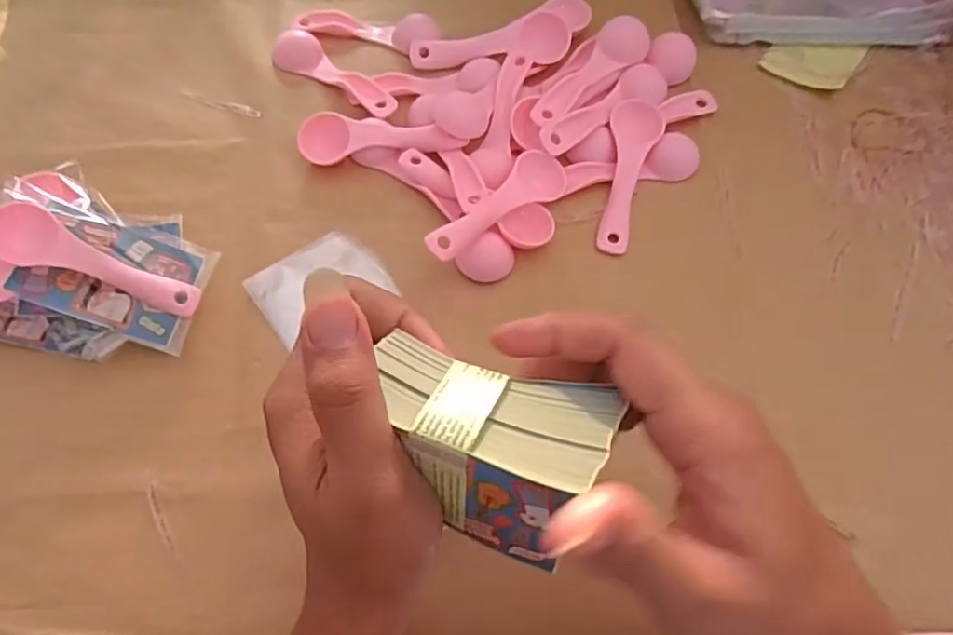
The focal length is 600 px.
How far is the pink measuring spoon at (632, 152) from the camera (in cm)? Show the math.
Edge pixels: (642, 100), (604, 253)
Physical span across the view ≈ 10.4 cm
Apparent span = sqrt((642 - 604)^2 + (253 - 100)^2) = 158 px
Distance from the camera = focal length * physical span / apparent span = 600 * 10.4 / 158 = 39.5 cm
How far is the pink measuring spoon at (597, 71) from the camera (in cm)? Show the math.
Edge pixels: (530, 116), (646, 29)
Physical span across the view ≈ 9.8 cm
Apparent span = sqrt((646 - 530)^2 + (116 - 29)^2) = 145 px
Distance from the camera = focal length * physical span / apparent span = 600 * 9.8 / 145 = 40.6 cm
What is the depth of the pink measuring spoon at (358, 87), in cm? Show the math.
Edge pixels: (275, 41), (397, 102)
Physical span across the view ≈ 9.7 cm
Apparent span = sqrt((397 - 275)^2 + (102 - 41)^2) = 136 px
Distance from the camera = focal length * physical span / apparent span = 600 * 9.7 / 136 = 42.8 cm
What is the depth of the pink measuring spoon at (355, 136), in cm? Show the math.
Edge pixels: (296, 140), (468, 140)
Physical span across the view ≈ 11.5 cm
Apparent span = 468 - 296 = 172 px
Distance from the camera = focal length * physical span / apparent span = 600 * 11.5 / 172 = 40.1 cm
